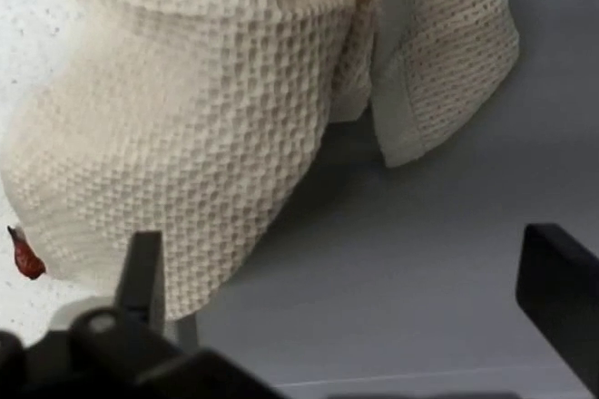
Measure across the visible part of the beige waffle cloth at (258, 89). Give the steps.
Actual size ≈ 19.1 cm
Edges: (37, 89), (494, 89)
Apparent size = 494 - 37 = 457 px
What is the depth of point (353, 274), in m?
0.35
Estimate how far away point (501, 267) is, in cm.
34.9
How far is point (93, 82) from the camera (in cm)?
22.7
